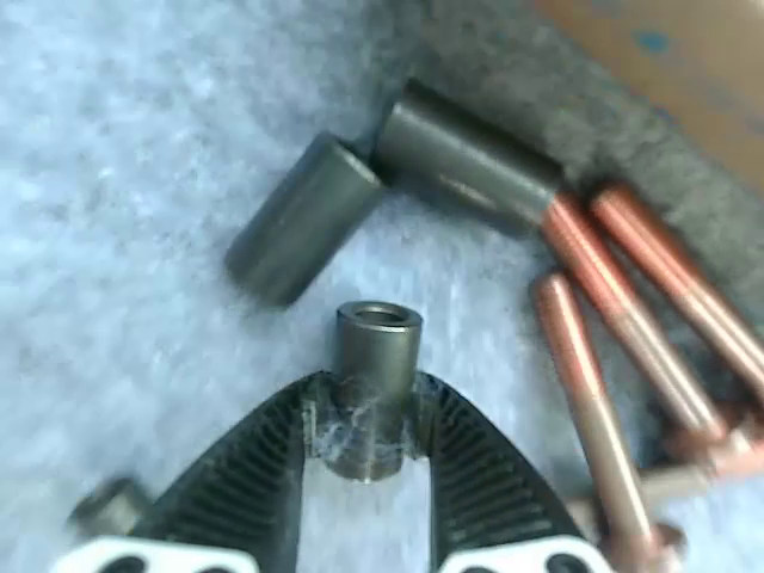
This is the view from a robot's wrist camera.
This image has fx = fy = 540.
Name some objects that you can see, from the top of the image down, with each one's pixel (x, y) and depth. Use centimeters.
brown cardboard box: [700, 63], 7.6 cm
copper bolt: [566, 227], 11.2 cm
copper bolt: [636, 229], 11.1 cm
copper bolt: [634, 542], 12.2 cm

